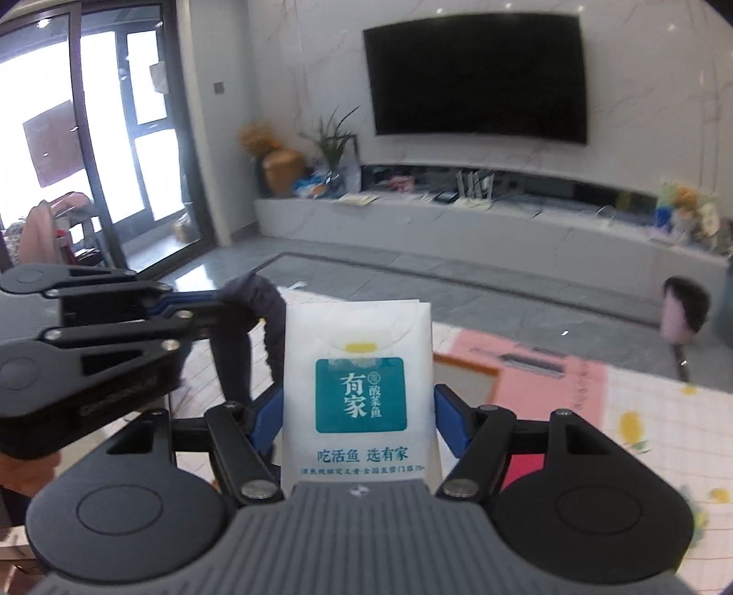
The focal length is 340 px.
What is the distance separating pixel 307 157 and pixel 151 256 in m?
1.44

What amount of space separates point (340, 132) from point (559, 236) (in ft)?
4.90

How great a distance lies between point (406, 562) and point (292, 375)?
0.287 ft

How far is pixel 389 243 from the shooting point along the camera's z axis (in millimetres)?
2023

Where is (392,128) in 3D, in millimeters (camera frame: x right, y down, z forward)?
(180, -1039, 1787)

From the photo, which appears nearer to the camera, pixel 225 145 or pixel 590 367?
pixel 590 367

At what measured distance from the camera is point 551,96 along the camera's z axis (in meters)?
1.22

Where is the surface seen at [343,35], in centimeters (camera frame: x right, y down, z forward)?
(-11.0, -170.2, 163.3)

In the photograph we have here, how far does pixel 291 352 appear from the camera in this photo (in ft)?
0.41

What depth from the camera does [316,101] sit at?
2009 mm

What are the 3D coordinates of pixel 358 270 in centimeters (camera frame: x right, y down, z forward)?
(-1.2, -21.5, 189.4)

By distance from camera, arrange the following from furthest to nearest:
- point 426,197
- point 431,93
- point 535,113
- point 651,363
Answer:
point 426,197 → point 431,93 → point 535,113 → point 651,363

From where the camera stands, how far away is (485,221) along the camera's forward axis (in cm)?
162.5

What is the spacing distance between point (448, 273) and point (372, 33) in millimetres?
1445

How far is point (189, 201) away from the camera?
2404 mm

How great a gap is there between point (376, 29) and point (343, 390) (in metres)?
2.08

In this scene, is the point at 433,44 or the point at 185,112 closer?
the point at 433,44

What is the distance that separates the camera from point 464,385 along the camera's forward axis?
1.441 feet

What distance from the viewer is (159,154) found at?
243.1 cm

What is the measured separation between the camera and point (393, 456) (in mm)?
112

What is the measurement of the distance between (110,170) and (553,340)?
3261 millimetres

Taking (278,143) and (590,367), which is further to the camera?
(278,143)

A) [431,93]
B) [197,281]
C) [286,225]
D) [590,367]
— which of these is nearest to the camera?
[590,367]
